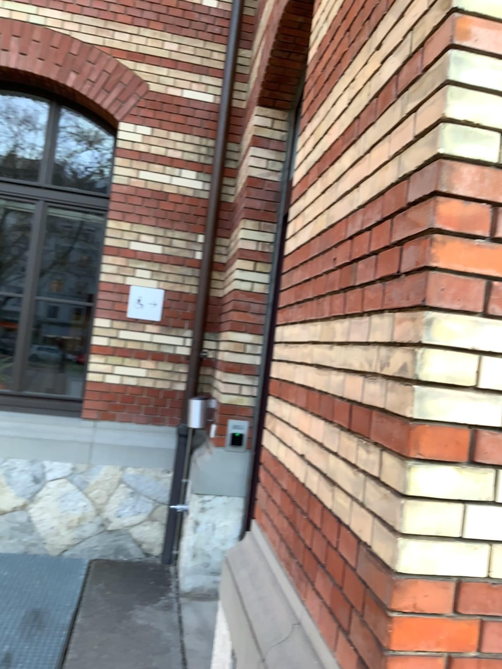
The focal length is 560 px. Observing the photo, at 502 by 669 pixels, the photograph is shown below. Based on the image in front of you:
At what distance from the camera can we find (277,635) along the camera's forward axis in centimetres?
152

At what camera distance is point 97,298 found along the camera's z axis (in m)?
4.39

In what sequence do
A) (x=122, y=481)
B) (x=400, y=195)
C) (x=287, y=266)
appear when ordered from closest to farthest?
(x=400, y=195)
(x=287, y=266)
(x=122, y=481)

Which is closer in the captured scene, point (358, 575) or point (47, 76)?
point (358, 575)

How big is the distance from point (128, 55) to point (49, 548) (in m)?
3.83

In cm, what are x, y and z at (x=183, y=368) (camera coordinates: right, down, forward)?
(-53, 33, 444)

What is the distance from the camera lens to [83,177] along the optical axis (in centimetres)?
457

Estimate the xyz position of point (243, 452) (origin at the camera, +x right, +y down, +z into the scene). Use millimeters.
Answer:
(-46, 832, 3719)

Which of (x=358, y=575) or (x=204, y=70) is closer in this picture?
(x=358, y=575)

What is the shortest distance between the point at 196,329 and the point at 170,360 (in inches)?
12.8

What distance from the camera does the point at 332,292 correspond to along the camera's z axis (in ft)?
5.26

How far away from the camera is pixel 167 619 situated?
3266 mm

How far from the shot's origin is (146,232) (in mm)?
4422

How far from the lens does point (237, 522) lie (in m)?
3.63

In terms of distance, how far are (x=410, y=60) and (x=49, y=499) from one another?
155 inches

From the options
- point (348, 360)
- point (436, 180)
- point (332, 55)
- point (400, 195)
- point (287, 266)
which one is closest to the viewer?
point (436, 180)

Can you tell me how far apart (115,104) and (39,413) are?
248 centimetres

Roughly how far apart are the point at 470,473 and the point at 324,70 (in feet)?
5.18

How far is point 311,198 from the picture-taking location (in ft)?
6.50

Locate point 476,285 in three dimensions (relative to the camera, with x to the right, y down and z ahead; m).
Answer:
(0.43, -0.08, 1.05)

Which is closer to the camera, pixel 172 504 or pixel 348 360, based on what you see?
pixel 348 360

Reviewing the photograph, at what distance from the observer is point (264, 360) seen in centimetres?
335

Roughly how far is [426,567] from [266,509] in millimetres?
1092
